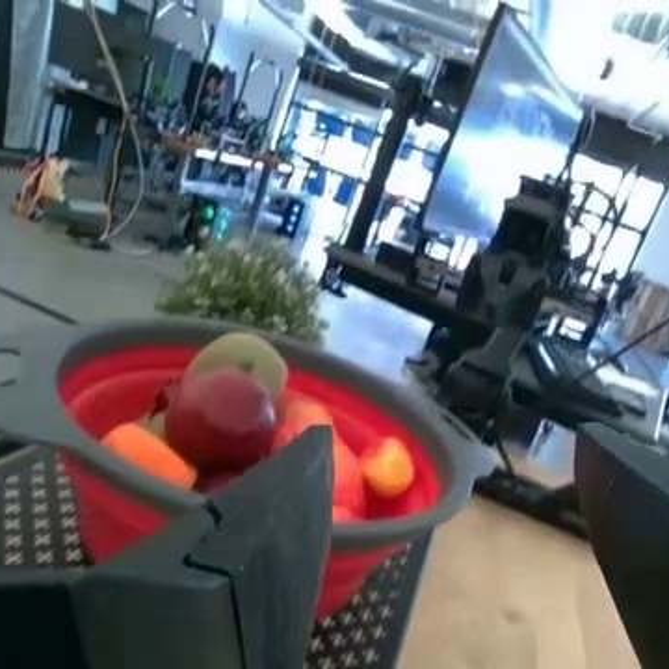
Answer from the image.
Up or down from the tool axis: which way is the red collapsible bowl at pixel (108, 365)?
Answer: down
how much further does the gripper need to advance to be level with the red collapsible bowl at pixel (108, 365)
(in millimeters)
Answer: 183 millimetres
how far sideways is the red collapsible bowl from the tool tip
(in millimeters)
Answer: 156 millimetres to the left
